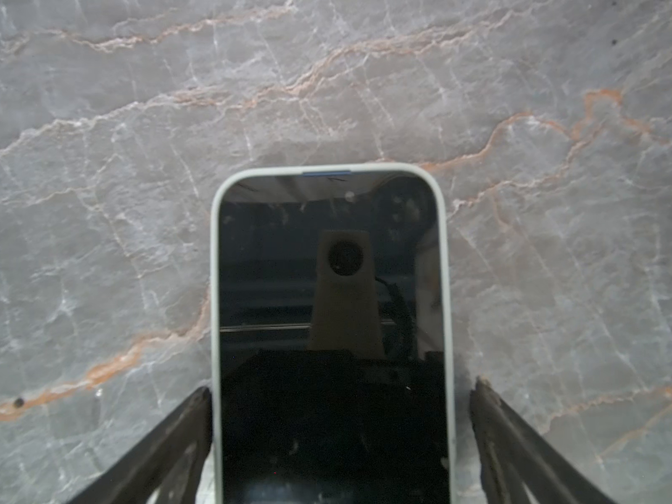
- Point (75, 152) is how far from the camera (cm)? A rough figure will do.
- 10 cm
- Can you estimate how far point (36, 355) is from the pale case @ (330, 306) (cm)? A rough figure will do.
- 10 cm
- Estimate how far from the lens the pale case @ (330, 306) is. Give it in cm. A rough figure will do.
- 9 cm
